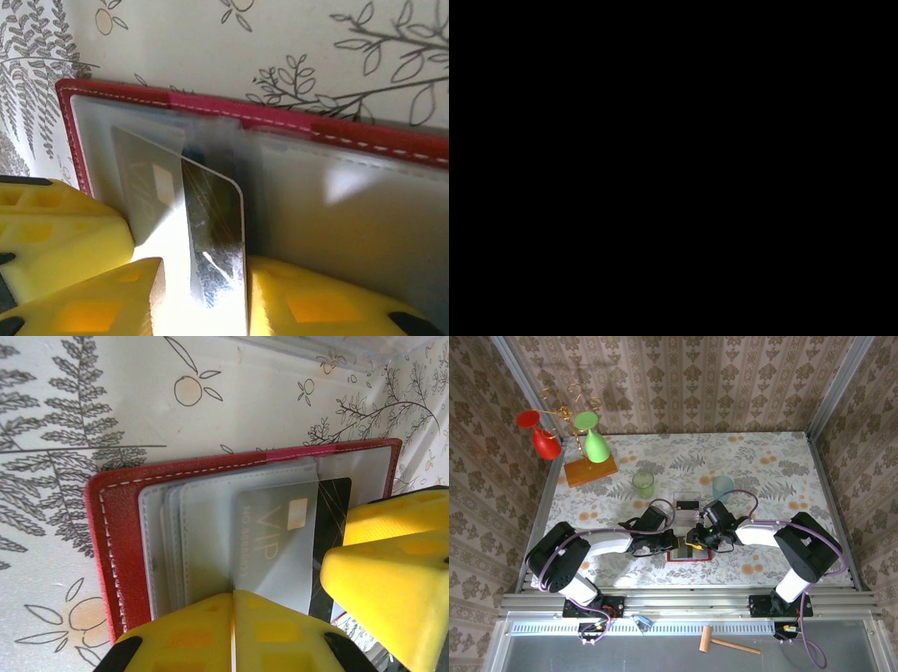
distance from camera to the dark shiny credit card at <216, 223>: 8.7 cm
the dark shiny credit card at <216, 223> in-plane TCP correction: right by 0.3 cm and up by 1.5 cm
